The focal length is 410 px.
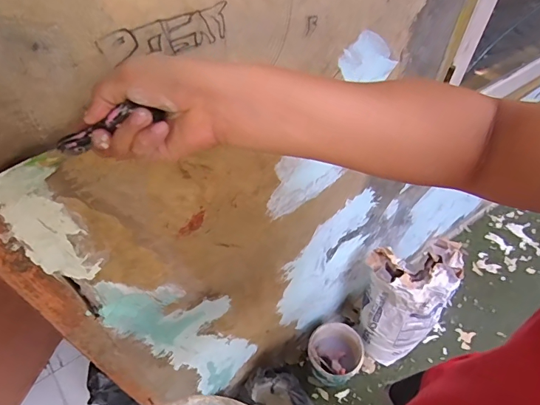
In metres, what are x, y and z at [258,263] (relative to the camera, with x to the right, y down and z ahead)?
(-0.023, 0.127, 0.858)

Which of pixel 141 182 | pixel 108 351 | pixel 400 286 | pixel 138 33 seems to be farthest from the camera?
pixel 400 286

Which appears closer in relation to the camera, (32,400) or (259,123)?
(259,123)

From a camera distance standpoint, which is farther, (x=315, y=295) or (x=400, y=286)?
(x=315, y=295)

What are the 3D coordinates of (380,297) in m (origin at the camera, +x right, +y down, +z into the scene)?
(0.304, 0.261, 1.136)

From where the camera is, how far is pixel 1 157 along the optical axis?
14.86 inches

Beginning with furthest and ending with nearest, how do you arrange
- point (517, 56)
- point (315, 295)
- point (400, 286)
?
point (517, 56), point (315, 295), point (400, 286)

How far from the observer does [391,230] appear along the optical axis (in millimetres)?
1209

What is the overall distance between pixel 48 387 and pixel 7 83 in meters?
1.372

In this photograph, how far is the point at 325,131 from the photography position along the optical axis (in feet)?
1.082

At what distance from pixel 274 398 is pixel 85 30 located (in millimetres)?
1014

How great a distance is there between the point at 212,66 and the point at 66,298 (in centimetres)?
41.1

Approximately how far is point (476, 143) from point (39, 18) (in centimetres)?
36.8

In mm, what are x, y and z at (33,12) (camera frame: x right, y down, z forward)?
(-184, -147, 321)

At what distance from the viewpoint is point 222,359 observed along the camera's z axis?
108.6 cm

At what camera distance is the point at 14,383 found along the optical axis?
1.326 m

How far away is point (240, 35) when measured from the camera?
17.50 inches

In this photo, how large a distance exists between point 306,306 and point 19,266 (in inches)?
34.39

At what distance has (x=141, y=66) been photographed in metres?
0.296

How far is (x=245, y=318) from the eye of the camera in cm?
100.2

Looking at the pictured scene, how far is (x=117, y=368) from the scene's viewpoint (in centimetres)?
77.4

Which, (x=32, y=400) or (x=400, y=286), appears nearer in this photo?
(x=400, y=286)

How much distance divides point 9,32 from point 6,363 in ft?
4.214
